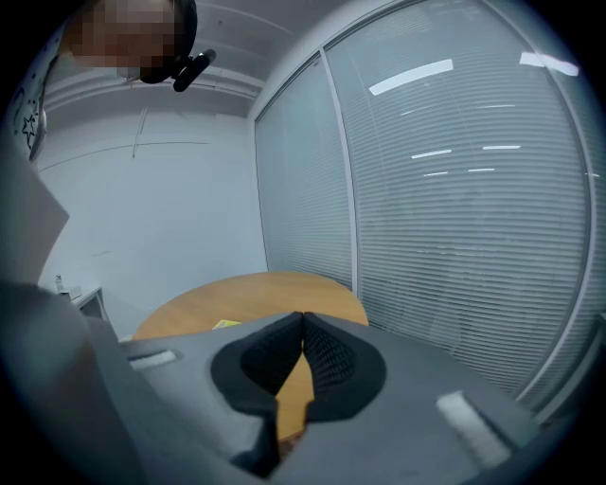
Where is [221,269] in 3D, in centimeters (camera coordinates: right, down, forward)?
(-91.4, 31.6, 141.1)

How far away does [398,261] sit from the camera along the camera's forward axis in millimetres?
578

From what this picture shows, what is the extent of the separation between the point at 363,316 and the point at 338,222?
0.513m

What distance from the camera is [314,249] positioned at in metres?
0.977

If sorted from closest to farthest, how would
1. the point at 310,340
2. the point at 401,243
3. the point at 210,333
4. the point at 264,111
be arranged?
the point at 210,333
the point at 310,340
the point at 401,243
the point at 264,111

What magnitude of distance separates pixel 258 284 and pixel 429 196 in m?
0.948

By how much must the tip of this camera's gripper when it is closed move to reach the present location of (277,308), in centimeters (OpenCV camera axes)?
(-10.4, 22.5, 44.1)

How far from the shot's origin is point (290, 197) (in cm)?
110.4

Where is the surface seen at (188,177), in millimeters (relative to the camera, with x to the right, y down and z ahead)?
(-1240, -672, 1206)

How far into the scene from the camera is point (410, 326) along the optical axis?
0.542 metres

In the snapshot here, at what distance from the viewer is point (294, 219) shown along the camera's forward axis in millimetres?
1103

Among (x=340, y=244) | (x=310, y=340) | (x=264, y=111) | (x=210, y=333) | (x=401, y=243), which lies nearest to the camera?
(x=210, y=333)

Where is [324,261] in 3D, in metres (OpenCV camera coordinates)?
(0.126, 0.141, 0.925)

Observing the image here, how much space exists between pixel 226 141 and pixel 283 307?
1952mm

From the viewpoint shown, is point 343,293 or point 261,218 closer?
point 343,293

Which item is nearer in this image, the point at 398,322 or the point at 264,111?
the point at 398,322

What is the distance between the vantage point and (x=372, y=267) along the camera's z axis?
2.227ft

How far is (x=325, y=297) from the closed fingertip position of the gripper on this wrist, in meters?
0.551

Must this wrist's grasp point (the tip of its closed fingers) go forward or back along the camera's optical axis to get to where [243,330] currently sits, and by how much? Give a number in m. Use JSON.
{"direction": "back", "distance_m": 0.039}

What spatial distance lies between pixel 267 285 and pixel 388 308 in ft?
2.186

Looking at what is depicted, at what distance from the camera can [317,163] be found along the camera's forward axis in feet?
2.773

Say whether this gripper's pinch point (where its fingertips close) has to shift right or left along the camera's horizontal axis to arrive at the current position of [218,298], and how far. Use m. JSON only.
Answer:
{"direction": "left", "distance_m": 0.436}

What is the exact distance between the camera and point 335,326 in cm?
7.7

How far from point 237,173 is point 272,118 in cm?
73.8

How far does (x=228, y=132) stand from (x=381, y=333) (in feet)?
7.323

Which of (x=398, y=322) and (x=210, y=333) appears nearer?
(x=210, y=333)

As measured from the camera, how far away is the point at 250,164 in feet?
5.163
